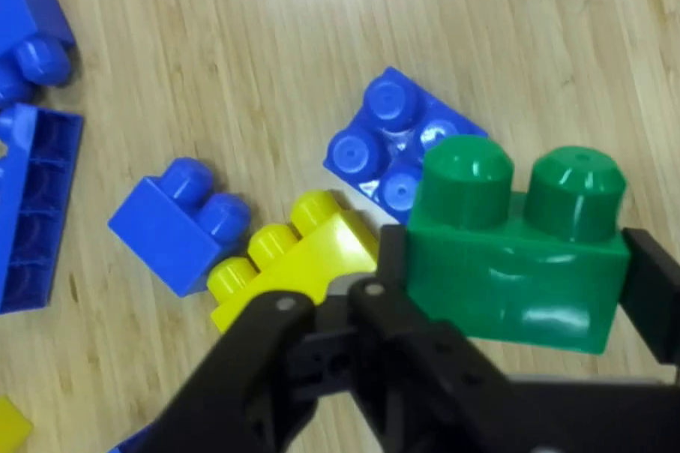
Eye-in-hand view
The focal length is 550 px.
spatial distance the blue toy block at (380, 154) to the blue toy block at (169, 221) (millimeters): 133
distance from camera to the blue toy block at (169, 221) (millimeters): 308
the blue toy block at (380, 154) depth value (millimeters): 264
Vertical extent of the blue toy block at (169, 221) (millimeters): 32
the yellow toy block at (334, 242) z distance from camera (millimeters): 291
